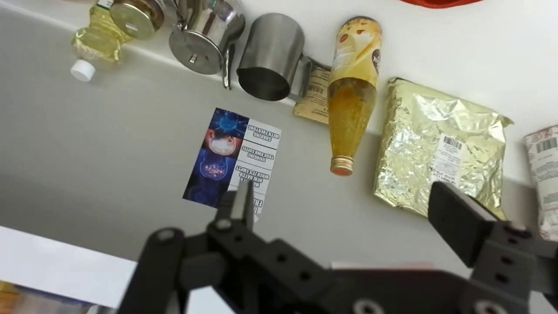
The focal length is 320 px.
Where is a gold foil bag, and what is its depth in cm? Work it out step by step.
Pixel: (414, 139)
Opposite edges: (381, 143), (503, 159)
Span in the image = √((503 − 381)² + (159 − 143)²) = 123 px
True span ≈ 24.9 cm
Distance = focal length × true span ÷ span in the image = 320 × 24.9 ÷ 123 = 64.8 cm
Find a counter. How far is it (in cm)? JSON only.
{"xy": [436, 56], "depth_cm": 56.6}
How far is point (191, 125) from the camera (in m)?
0.550
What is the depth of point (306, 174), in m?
0.592
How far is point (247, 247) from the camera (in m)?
0.102
